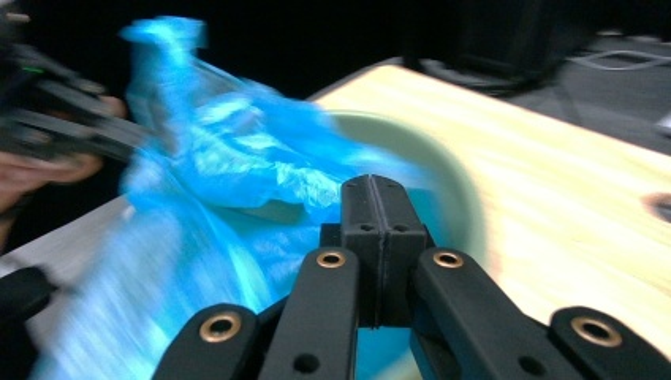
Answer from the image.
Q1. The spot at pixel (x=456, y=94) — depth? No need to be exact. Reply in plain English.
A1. Looks like 24 inches.

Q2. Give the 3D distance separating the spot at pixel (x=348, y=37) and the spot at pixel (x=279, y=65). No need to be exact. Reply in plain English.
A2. They're about 14 inches apart.

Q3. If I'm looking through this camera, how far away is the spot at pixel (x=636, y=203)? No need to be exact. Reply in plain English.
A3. Depth: 15 inches.

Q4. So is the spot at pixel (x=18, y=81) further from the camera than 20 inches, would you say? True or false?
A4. False

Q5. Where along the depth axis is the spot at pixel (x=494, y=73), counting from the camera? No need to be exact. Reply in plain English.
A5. The depth is 64 inches.

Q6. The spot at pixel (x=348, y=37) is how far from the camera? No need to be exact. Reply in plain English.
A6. Depth: 58 inches.

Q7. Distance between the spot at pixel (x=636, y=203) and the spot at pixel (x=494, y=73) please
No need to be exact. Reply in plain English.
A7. approx 56 inches

